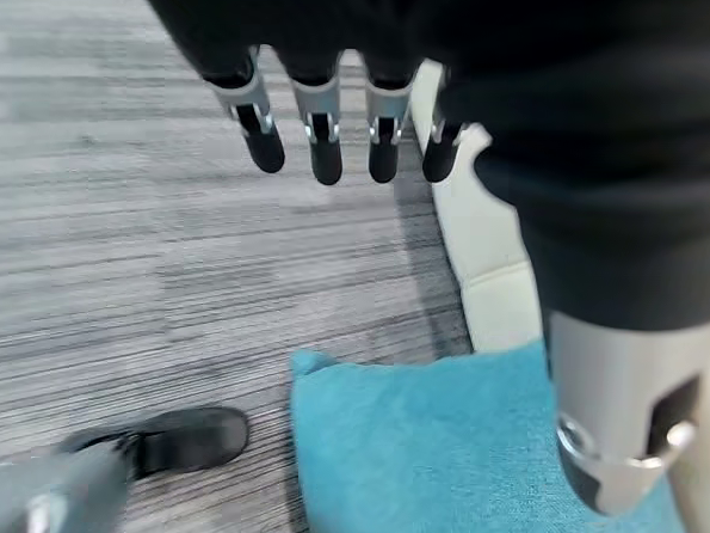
the spot at [618, 526] further from lens than the spot at [42, 320]
No.
Which one is closer up, the spot at [292, 458] or the spot at [297, 184]? Tell me briefly.
The spot at [292, 458].
Of the two, the spot at [443, 135] and the spot at [209, 373], which is closest to the camera? Tell me briefly.
The spot at [443, 135] is closer.
What depth would a depth sensor at the camera report for the spot at [133, 403]? Tell me briefly.
It's roughly 430 millimeters from the lens.
Find the real distance, not the image one, between the spot at [209, 373] and the spot at [618, 526]. Tell me briefly.
They're about 420 millimeters apart.
Compute the norm of the vector from the spot at [133, 403] to the spot at [443, 135]. Tell me briefly.
About 457 millimeters.
